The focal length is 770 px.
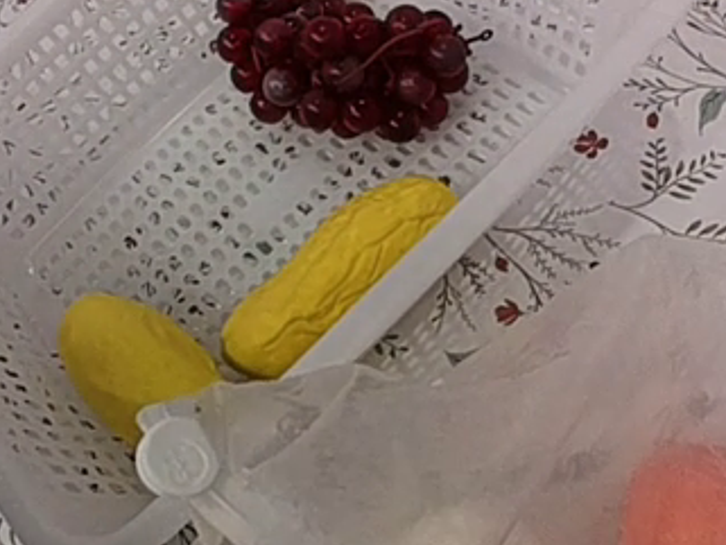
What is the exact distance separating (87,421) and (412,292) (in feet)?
0.593

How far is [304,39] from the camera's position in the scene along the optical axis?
1.131ft

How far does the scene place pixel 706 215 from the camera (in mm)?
343

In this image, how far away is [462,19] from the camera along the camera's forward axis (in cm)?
41.2

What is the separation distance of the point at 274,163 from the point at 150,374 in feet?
0.495

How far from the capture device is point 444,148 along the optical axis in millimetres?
388

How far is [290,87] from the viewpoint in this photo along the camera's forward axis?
0.367m

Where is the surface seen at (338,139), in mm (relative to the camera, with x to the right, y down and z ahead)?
(-13, -71, 406)

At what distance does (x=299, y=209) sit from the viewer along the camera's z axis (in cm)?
39.1

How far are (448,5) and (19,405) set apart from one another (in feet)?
0.994

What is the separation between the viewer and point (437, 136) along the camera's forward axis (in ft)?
1.280

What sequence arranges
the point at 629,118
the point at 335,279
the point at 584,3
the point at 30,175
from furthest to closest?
the point at 30,175 → the point at 629,118 → the point at 584,3 → the point at 335,279

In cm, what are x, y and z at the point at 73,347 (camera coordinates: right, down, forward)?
(-12.8, 3.2, 32.3)

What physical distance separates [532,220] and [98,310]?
20.5cm

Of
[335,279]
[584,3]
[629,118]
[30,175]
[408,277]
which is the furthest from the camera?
[30,175]

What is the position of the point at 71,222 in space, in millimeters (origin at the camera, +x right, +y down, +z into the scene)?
(-167, -30, 421)

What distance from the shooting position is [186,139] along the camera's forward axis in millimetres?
428

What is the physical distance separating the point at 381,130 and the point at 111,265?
0.161 metres

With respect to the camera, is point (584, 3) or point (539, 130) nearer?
point (539, 130)

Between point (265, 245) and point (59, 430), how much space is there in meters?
0.139

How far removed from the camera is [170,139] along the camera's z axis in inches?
16.96

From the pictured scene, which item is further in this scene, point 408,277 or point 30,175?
point 30,175

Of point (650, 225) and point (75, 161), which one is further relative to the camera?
point (75, 161)
